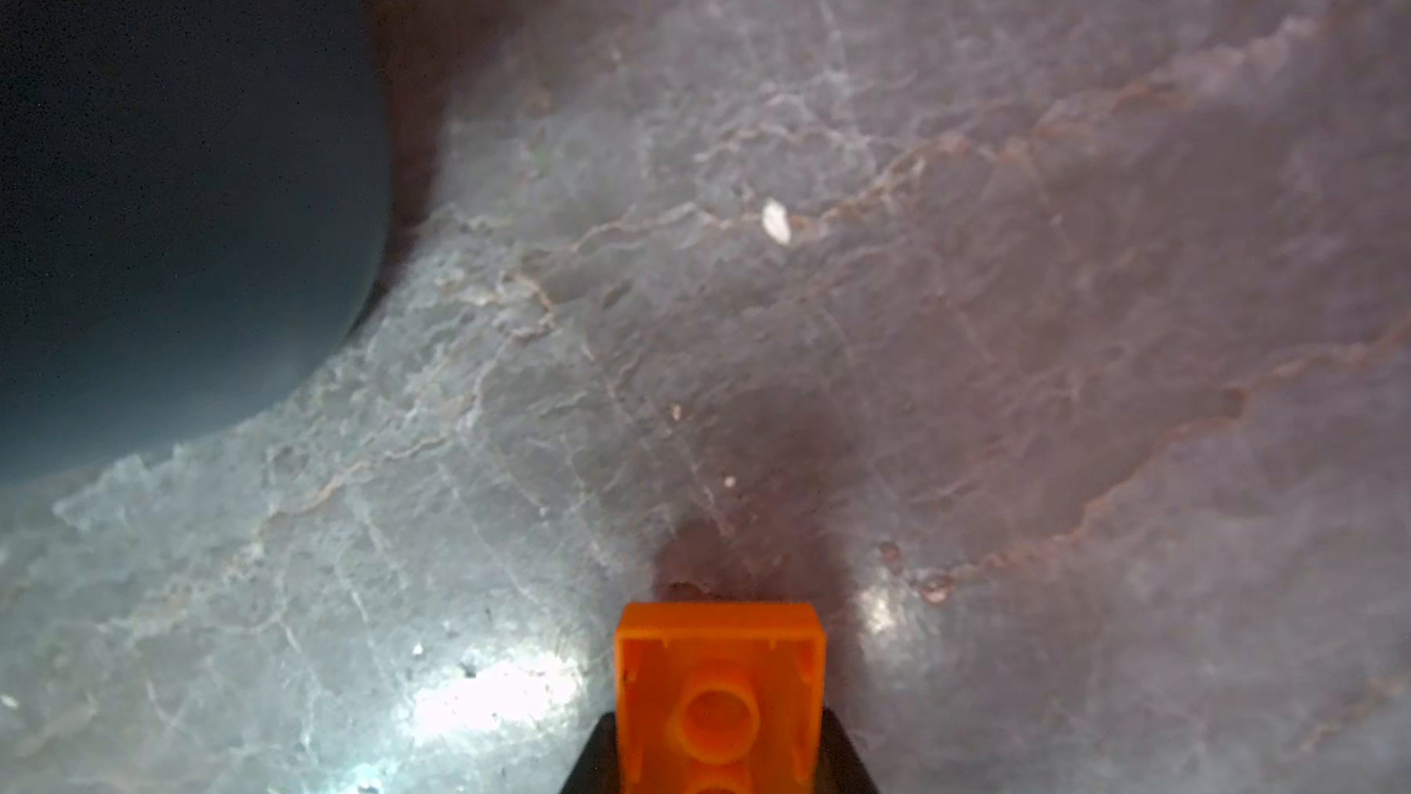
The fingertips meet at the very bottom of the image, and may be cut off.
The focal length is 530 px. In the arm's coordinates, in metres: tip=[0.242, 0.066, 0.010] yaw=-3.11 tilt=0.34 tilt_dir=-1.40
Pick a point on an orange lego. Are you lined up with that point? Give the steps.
Orange lego: at (707, 680)
Spot straight below the gripper: (708, 751)
Offset right in the image ≈ 0.001 m
Offset up in the image ≈ 0.021 m
Image right, in the arm's axes = (cos(yaw), sin(yaw)) = (cos(-3.11), sin(-3.11)) = (-1.000, -0.032)
Image up, in the arm's axes = (-sin(yaw), cos(yaw)) = (0.032, -1.000)
Move = offset right × image right + offset up × image up = 0.001 × (-1.000, -0.032) + 0.021 × (0.032, -1.000) = (0.000, -0.021) m
Target = tip + move = (0.242, 0.066) + (0.000, -0.021) = (0.242, 0.045) m
Length of the move = √(0.000² + (-0.021)²) = 0.021 m
Lined up (within 0.02 m)? 0.021 ≥ 0.02, so no
